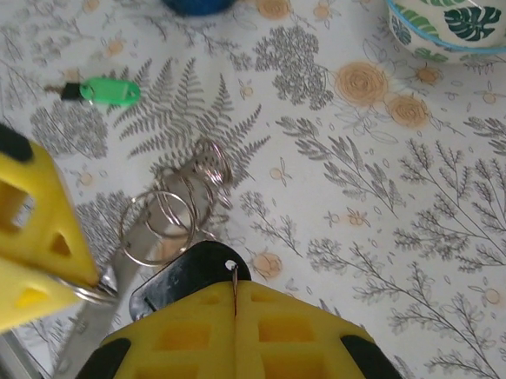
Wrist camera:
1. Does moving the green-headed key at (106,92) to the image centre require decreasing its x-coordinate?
no
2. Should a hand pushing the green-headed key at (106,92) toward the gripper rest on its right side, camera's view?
no
